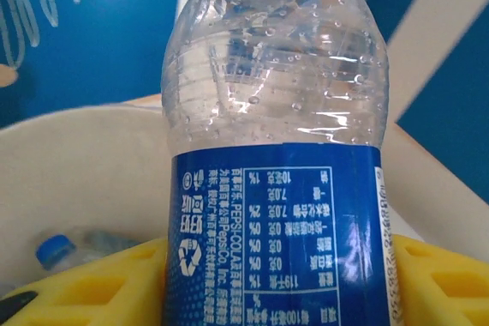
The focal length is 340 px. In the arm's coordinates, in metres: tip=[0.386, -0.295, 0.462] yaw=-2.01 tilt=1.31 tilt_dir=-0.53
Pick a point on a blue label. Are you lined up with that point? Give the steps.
Blue label: pixel (274, 180)
Where the gripper would land if lowered vertically: (280, 253)
Offset right in the image ≈ -0.012 m
Offset up in the image ≈ -0.005 m (measured in the arm's xy plane; from this camera angle, the point appears above the landing spot)
Image right, in the arm's axes = (cos(yaw), sin(yaw)) = (cos(-2.01), sin(-2.01)) = (-0.425, -0.905)
Image up, in the arm's axes = (-sin(yaw), cos(yaw)) = (0.905, -0.425)
Move = offset right × image right + offset up × image up = -0.012 × (-0.425, -0.905) + (-0.005) × (0.905, -0.425) = (0.001, 0.013) m
New position = tip + move = (0.386, -0.295) + (0.001, 0.013) = (0.387, -0.282) m
Distance to move = √(0.001² + 0.013²) = 0.013 m
Lined up (within 0.02 m)? 0.013 < 0.02, so yes
